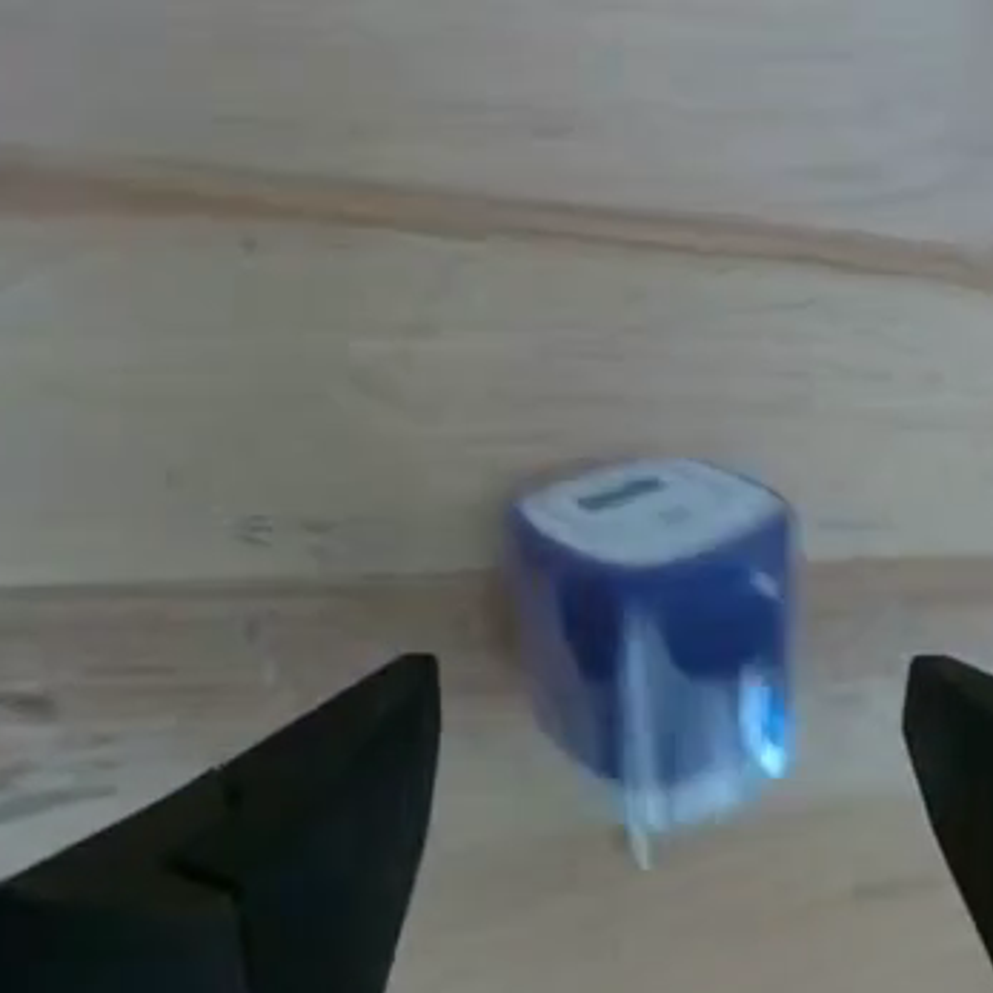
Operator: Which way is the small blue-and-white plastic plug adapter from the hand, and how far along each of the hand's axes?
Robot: left by 0.2 cm, up by 0.7 cm, back by 0.8 cm
